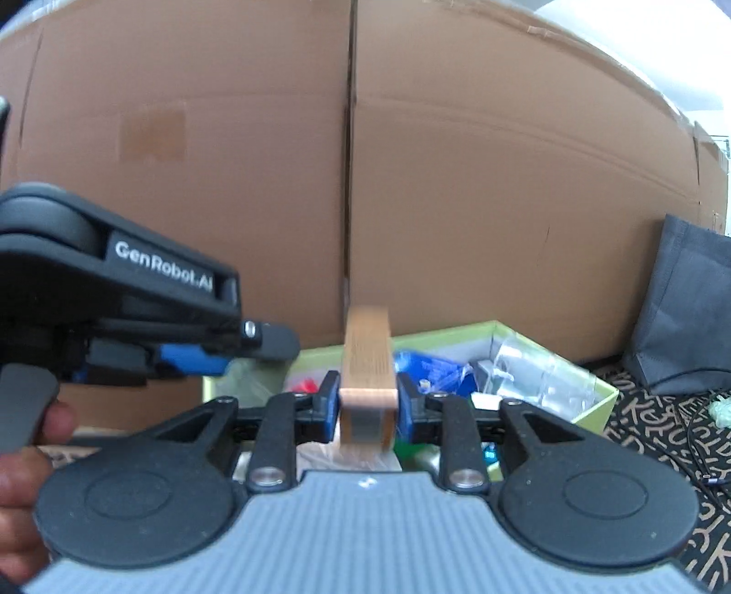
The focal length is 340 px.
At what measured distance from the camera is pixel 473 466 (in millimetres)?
63

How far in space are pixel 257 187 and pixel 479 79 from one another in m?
0.233

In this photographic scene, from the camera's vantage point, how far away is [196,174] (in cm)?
23.8

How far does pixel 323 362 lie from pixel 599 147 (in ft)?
1.327

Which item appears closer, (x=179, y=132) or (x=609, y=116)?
(x=179, y=132)

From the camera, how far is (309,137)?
0.251m

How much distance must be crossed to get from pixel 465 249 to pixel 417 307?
0.242 feet

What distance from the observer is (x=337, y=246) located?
290 mm

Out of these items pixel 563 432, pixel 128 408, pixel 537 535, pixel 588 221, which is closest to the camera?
pixel 537 535

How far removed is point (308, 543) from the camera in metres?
0.043

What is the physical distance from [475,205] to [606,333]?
0.996 ft

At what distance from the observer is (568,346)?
402 millimetres

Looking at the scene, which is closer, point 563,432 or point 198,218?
point 563,432

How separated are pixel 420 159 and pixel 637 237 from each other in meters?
0.355

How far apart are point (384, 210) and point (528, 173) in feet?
0.538

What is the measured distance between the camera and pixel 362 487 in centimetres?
5.8

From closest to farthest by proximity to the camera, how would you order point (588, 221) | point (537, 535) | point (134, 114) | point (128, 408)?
point (537, 535)
point (134, 114)
point (128, 408)
point (588, 221)

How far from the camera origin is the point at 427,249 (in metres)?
0.315

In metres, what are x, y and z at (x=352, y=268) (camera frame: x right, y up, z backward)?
(-0.012, 0.032, -0.303)

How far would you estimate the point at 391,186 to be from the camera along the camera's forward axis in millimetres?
288

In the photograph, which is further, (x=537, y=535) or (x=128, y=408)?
(x=128, y=408)

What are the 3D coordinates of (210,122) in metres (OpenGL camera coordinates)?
(-0.124, 0.145, -0.225)

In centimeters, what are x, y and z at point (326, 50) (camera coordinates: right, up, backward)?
(-3.3, 21.0, -22.5)
